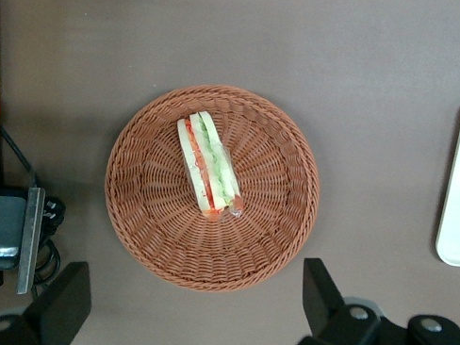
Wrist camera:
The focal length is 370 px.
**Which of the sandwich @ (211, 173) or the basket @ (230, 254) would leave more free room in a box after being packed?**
The sandwich

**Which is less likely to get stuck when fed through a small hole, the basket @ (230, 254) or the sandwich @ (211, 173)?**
The sandwich

